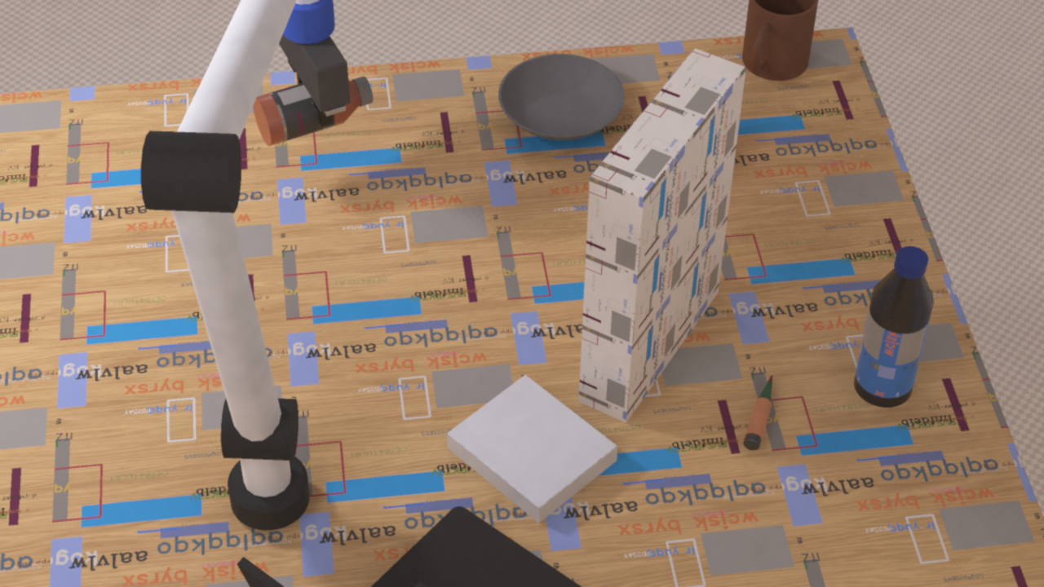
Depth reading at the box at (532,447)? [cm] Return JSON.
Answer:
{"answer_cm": 183}
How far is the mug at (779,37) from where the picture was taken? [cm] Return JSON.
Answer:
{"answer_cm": 219}
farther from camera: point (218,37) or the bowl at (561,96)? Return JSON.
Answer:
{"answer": "point (218,37)"}
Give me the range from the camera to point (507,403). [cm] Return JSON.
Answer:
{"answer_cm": 187}
